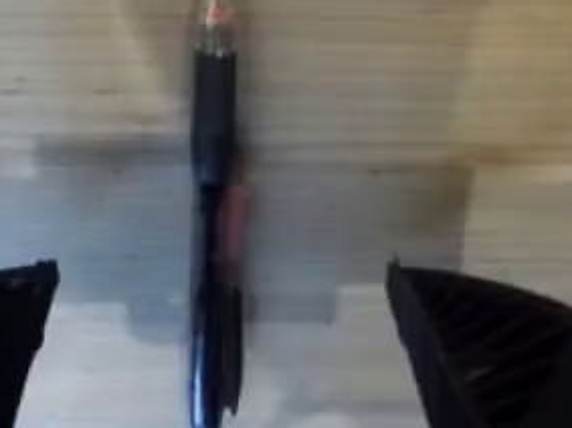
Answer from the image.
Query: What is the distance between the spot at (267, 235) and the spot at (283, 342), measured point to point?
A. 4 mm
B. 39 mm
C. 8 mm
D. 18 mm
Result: B. 39 mm
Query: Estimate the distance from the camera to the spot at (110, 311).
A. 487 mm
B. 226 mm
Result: B. 226 mm
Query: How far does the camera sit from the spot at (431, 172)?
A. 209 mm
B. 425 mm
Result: A. 209 mm
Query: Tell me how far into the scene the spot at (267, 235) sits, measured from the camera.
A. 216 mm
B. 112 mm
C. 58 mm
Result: A. 216 mm
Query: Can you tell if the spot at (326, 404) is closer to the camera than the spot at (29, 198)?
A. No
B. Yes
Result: A. No
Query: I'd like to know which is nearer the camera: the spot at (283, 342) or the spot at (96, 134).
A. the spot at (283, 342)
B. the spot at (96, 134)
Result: B. the spot at (96, 134)
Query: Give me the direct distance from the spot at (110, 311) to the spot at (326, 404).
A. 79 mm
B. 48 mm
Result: A. 79 mm
